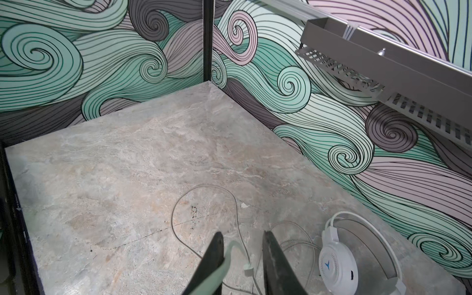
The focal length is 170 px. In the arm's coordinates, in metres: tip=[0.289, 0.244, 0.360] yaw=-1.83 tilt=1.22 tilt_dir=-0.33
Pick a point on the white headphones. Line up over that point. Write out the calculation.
White headphones: pixel (336, 262)
Spot straight below the gripper: (209, 290)
Error right in the image ≈ 0.261 m
Error up in the image ≈ 0.038 m
Image right, in the arm's axes = (cos(yaw), sin(yaw)) = (cos(-1.83), sin(-1.83)) = (-0.256, -0.967)
Image up, in the arm's axes = (-sin(yaw), cos(yaw)) = (0.967, -0.256)
Move = error right · image right + error up · image up = 0.261 · (-0.256, -0.967) + 0.038 · (0.967, -0.256) = (-0.030, -0.262) m
Target = tip + move = (0.289, 0.244) + (-0.030, -0.262) = (0.259, -0.018) m
Length of the move = √((-0.030)² + (-0.262)²) = 0.264 m
Lined up to begin with (within 0.02 m)? 0.264 ≥ 0.02, so no
